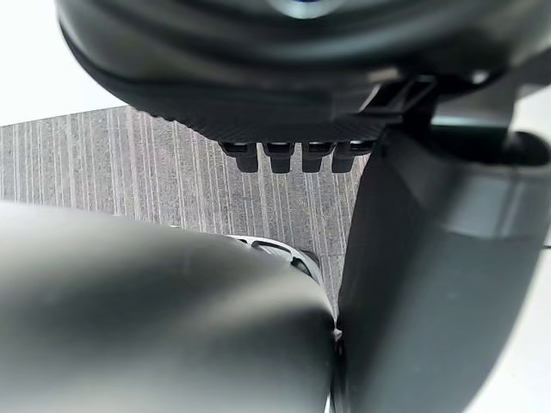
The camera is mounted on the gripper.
How far does the camera sit from point column 314, row 223?
a: 11 in
b: 25 in
c: 119 in
d: 54 in

b

Could you estimate how far point column 165, row 188 is from the camera?
a: 2 in
b: 12 in
c: 5 in
d: 26 in

d

How far back from the lens is point column 49, row 192?
a: 13 in
b: 27 in

b

What distance separates point column 17, row 174 from the camera?
a: 41 in
b: 27 in
c: 92 in
d: 61 in

b

How much distance separates the camera from point column 374, row 324?
a: 2 in
b: 4 in

a

